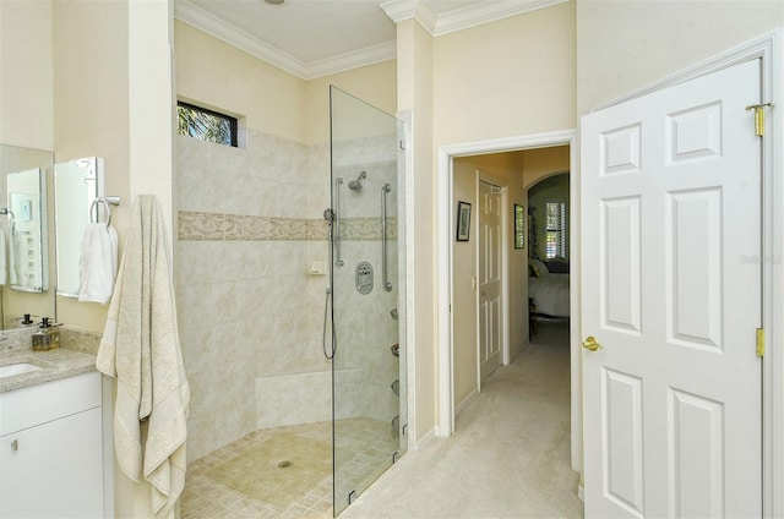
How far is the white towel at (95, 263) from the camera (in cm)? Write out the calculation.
Endpoints: (101, 222), (96, 303)
Actual size ≈ 35.4 cm
Size in pixels = √((101 − 96)² + (303 − 222)²) = 81 px
Focal length ≈ 420 px
Depth = focal length × actual size / size in pixels = 420 × 35.4 / 81 = 183.6 cm
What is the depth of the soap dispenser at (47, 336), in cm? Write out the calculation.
Endpoints: (45, 317), (45, 351)
Actual size ≈ 17.0 cm
Size in pixels = 351 − 317 = 34 px
Depth = focal length × actual size / size in pixels = 420 × 17.0 / 34 = 210.0 cm
